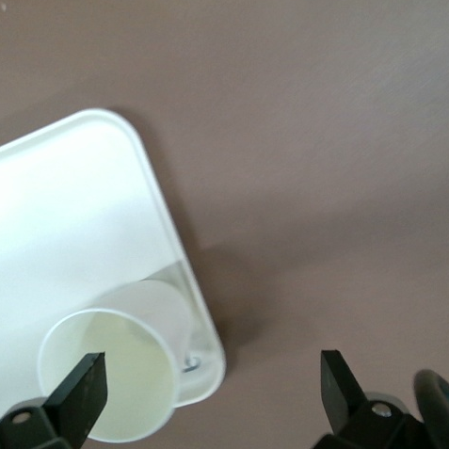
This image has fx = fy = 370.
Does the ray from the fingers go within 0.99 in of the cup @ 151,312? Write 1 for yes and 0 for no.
0

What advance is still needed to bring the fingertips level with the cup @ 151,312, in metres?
The cup @ 151,312: 0.048 m.

